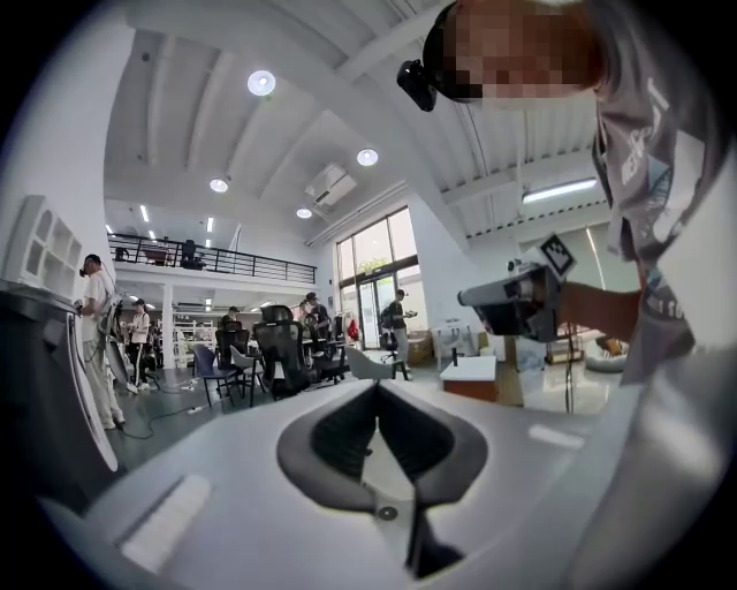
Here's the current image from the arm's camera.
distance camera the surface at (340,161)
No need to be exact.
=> 4.6 metres
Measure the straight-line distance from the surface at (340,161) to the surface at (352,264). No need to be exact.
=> 3.5 metres
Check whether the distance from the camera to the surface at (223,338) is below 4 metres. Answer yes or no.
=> Yes
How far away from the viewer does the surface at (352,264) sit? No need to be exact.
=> 6.4 metres
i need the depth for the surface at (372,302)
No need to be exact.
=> 5.8 metres
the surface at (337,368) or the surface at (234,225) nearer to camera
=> The surface at (337,368)
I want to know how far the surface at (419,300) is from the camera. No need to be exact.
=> 4.8 metres
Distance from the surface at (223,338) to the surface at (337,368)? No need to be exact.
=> 1.8 metres
